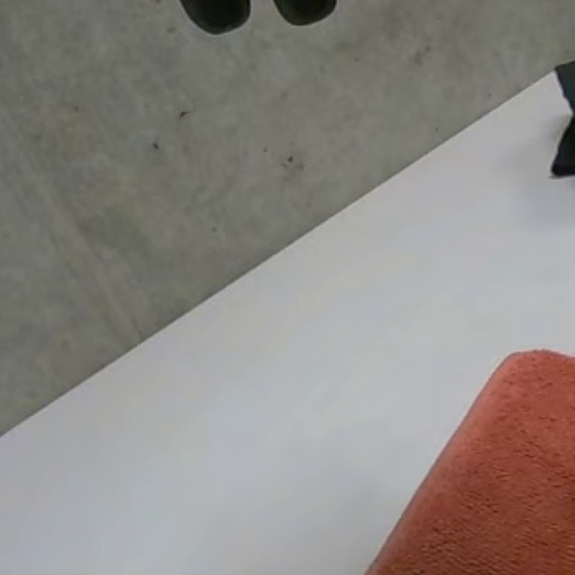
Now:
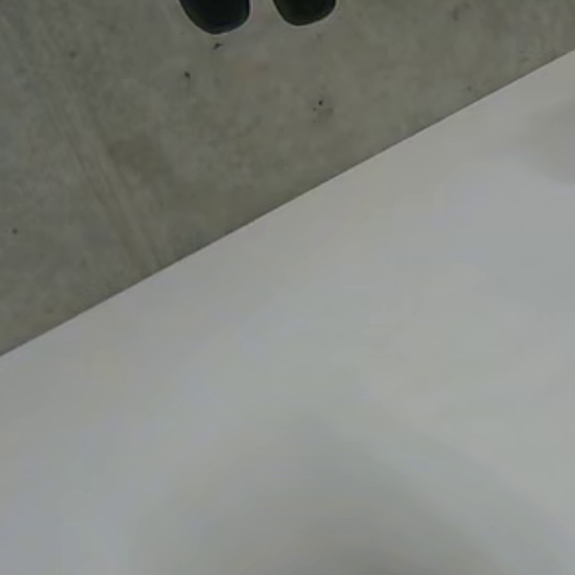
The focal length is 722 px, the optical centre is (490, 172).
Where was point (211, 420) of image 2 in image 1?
[201, 501]
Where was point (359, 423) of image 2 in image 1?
[346, 495]
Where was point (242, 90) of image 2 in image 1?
[211, 155]
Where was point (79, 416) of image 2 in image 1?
[69, 506]
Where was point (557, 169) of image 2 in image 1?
[526, 211]
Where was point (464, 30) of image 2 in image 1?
[427, 73]
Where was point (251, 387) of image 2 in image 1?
[239, 463]
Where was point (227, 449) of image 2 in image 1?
[219, 531]
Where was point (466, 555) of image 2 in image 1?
out of view
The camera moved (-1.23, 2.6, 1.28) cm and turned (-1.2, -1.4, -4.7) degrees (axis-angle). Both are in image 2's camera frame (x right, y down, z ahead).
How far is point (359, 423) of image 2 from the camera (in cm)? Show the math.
In image 1: (346, 495)
Lens distortion: small
Corrected for the turn = (346, 495) rotated by (1.2, 1.4, 4.7) degrees = (340, 464)
Disparity in y = 464 - 423 = 41 px
Pixels from centre = 464 - 172 = 292 px
Depth = (focal length * move down - pixels from centre * move ahead) / disparity = (722 * 2.6 - 292 * 1.28) / 41 = (1877.2 - 373.76) / 41 = 1503.44 / 41 = 36.7 cm
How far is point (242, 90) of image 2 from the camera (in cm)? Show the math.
In image 1: (211, 155)
Lens distortion: small
Corrected for the turn = (211, 155) rotated by (1.2, 1.4, 4.7) degrees = (234, 118)
Disparity in y = 118 - 90 = 28 px
Pixels from centre = 118 - 172 = -54 px
Depth = (focal length * move down - pixels from centre * move ahead) / disparity = (722 * 2.6 - (-54) * 1.28) / 28 = (1877.2 - (-69.12)) / 28 = 1946.32 / 28 = 69.5 cm
